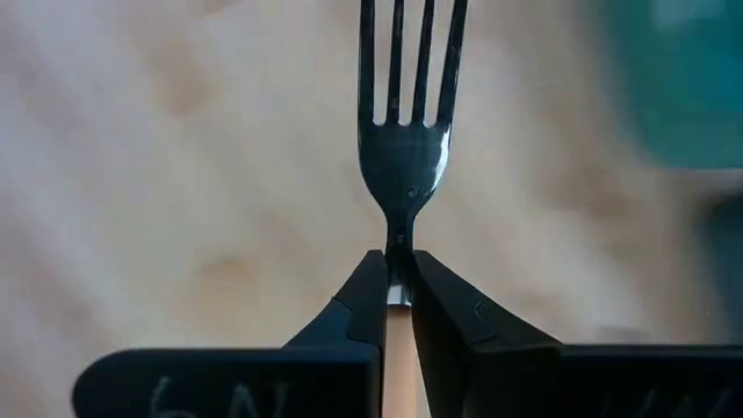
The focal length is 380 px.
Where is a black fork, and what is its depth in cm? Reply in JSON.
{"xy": [403, 151], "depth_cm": 10.9}
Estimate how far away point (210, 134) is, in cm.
23.9
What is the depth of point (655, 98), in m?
0.305
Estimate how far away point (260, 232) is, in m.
0.243
